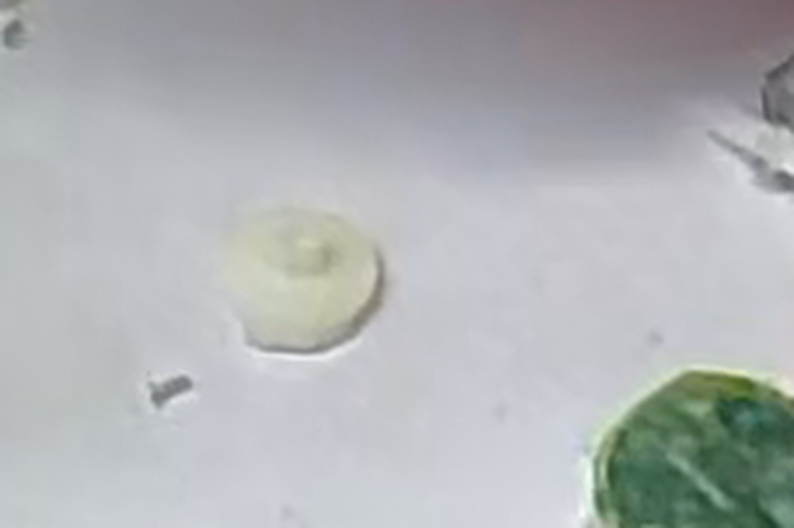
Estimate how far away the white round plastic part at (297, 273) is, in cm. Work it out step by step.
Endpoints: (228, 281), (385, 281)
Real size ≈ 2.3 cm
Size in the image = 385 − 228 = 157 px
Focal length ≈ 2320 px
Distance = focal length × real size ÷ size in the image = 2320 × 2.3 ÷ 157 = 34.0 cm
